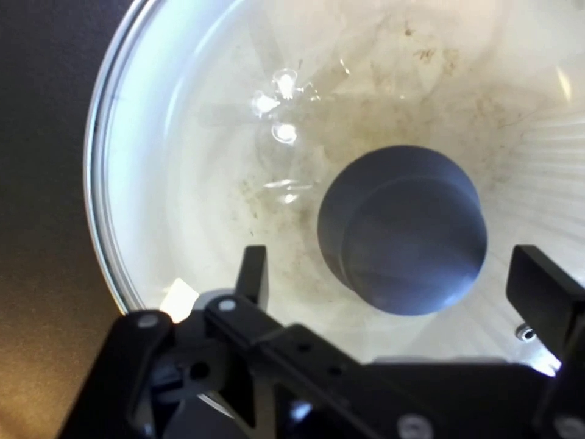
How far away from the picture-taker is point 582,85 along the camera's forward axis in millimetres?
241

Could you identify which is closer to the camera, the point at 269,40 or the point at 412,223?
the point at 412,223

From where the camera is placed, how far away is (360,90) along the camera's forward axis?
0.25 m

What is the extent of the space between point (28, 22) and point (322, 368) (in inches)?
10.20

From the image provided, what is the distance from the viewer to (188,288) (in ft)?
0.93

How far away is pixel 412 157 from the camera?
16.4cm

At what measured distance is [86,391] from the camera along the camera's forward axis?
0.09 meters

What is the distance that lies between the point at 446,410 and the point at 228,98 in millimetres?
211

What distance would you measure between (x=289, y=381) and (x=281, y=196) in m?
0.19

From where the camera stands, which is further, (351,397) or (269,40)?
(269,40)

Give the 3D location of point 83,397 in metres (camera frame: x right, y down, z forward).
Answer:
(-0.039, 0.033, 0.085)

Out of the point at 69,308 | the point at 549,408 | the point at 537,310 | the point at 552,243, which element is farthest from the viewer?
the point at 69,308

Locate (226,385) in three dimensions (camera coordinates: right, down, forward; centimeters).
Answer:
(-1.7, 4.3, 11.7)

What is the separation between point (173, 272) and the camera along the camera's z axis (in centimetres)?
27.3

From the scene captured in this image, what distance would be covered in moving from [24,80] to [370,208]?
218 millimetres

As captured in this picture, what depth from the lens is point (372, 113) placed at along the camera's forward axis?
0.839 ft

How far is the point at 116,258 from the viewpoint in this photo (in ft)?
0.70
